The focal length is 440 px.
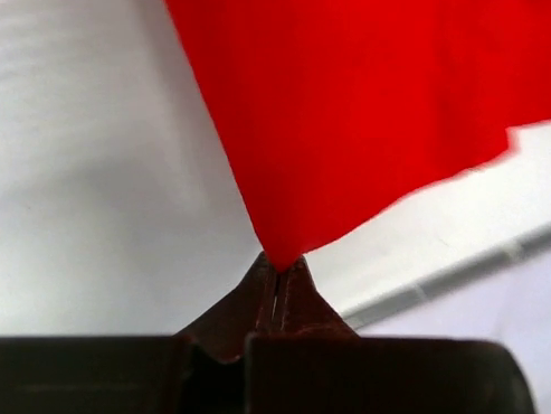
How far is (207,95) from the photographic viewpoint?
138 mm

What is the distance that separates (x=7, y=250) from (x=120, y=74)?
7.0 cm

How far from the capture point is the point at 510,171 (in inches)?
8.59

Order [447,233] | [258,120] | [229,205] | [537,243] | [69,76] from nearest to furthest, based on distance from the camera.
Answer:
[69,76] → [258,120] → [229,205] → [447,233] → [537,243]

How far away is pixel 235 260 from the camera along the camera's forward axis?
0.184m

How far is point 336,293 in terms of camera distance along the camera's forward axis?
22.1 centimetres

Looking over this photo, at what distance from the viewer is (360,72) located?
0.150 meters

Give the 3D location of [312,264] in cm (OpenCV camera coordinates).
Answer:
(1.7, 2.7, 20.3)

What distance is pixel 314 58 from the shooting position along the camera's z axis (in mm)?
142

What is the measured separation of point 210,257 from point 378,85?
0.304 feet

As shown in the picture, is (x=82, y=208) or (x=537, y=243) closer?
(x=82, y=208)

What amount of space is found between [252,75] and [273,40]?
0.040 feet

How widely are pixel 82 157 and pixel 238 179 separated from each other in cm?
5.0

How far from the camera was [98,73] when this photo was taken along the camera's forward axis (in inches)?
5.02

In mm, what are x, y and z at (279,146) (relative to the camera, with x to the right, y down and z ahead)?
(2, -21, 154)

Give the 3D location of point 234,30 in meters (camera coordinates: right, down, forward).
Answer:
(-0.012, -0.052, 0.131)

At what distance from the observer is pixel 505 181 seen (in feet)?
0.726

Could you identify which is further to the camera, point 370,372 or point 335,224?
point 335,224

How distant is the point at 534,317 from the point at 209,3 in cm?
32.8

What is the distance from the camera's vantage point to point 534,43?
16.9 cm

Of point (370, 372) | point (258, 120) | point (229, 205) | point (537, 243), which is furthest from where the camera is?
point (537, 243)

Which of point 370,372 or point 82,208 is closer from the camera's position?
point 370,372

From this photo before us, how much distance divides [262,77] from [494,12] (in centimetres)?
9.0
